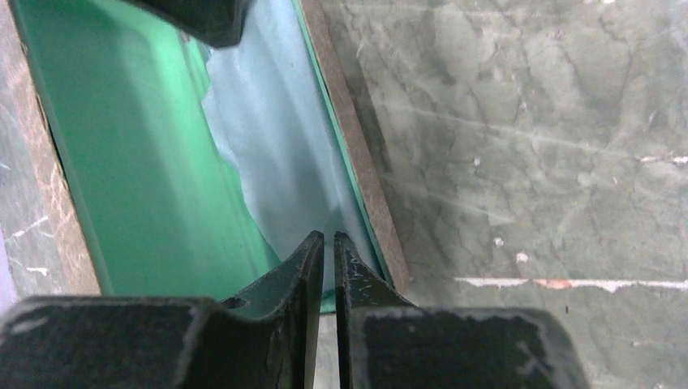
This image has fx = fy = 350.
quick q: point 217,247 farther from cam than point 569,243? Reply YES or NO. -> YES
quick q: point 419,38 farther from cam than point 616,228? Reply YES or NO. -> YES
Checking: how far is point 649,64 from my camera right now? (Unit: mm) Leave out the unit. -> 96
Judging from the image, how far is point 471,177 from point 217,247? (Unit: mm) Leave out the unit. -> 114
What distance is point 640,216 from the camera at? (Unit: mm) Leave out the unit. -> 101
Quick one: depth of point 471,177? (Unit: mm) Leave out the unit. -> 124
